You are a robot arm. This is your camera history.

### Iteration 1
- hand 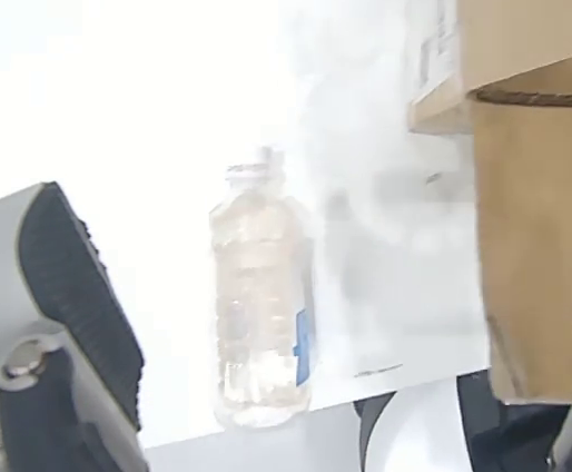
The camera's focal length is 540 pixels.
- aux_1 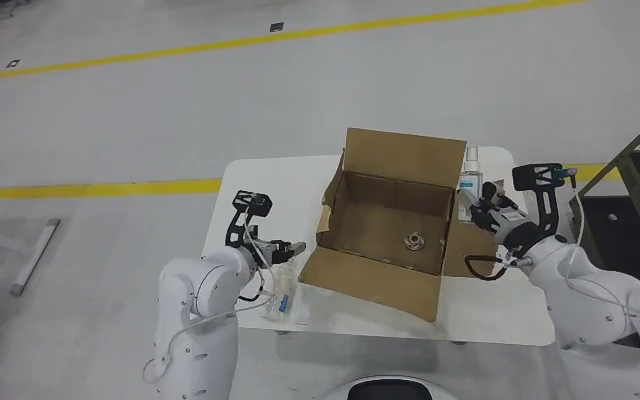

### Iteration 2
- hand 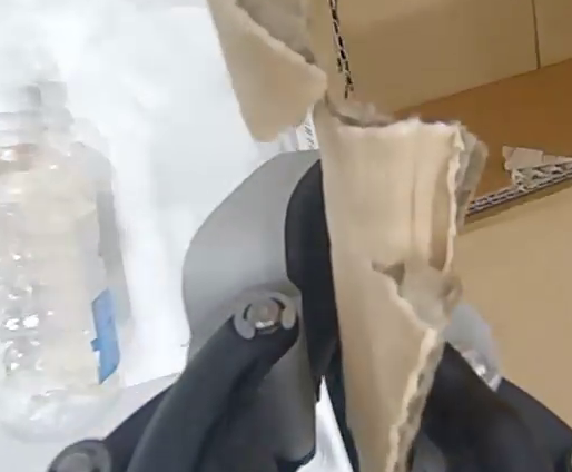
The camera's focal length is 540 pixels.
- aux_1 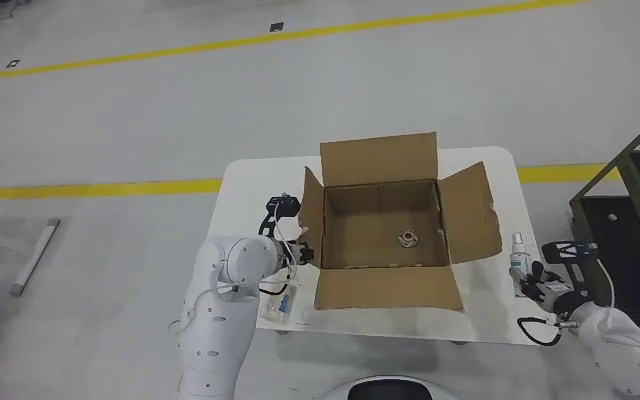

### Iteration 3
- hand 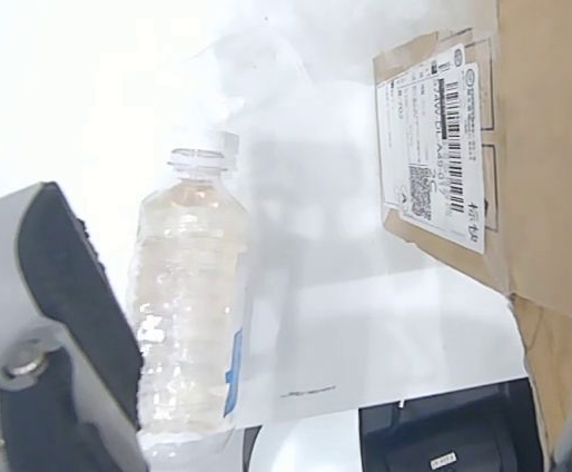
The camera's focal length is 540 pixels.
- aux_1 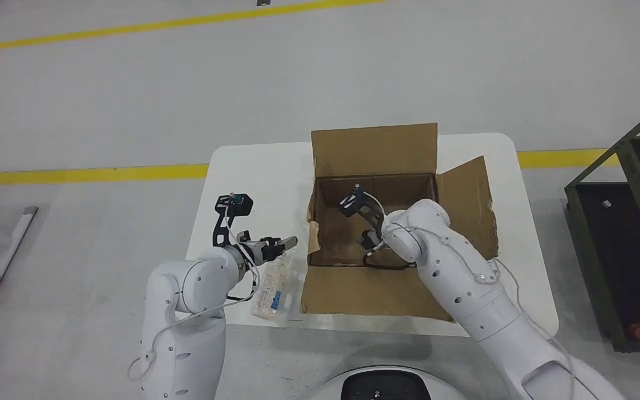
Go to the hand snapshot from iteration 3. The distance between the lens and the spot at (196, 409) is 31 cm.
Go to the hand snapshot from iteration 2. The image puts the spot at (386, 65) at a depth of 31 cm.
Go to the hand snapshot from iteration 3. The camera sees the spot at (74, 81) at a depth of 31 cm.
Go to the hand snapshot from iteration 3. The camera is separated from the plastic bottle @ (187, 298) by 30 cm.
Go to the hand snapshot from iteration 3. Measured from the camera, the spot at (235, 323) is 31 cm away.
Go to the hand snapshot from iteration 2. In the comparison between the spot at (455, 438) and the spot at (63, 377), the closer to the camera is the spot at (455, 438).
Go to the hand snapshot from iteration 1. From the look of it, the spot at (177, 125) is 39 cm from the camera.
